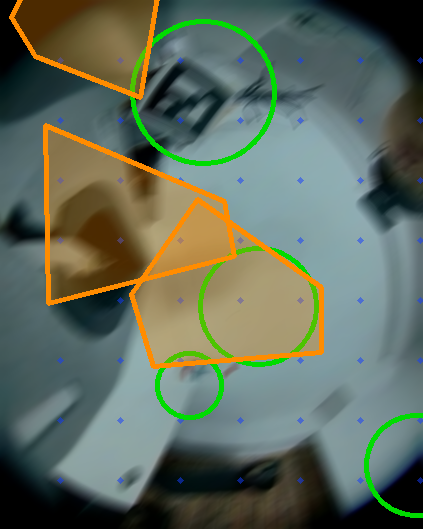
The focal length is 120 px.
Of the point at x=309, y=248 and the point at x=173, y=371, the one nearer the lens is the point at x=173, y=371.
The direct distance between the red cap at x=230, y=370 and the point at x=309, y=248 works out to 62.5 centimeters.
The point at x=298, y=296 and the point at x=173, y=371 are 61.1 centimeters apart.
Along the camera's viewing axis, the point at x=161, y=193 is 58.4 centimeters out.
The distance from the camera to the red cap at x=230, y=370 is 40.5 centimeters.
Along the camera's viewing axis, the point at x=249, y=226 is 52.7 centimeters out.
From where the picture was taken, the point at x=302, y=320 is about 47.2 centimeters away.
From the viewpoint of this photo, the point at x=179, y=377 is 41.1 centimeters away.
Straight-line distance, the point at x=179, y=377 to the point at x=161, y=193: 88.6 centimeters.
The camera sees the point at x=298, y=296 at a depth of 48.3 centimeters.
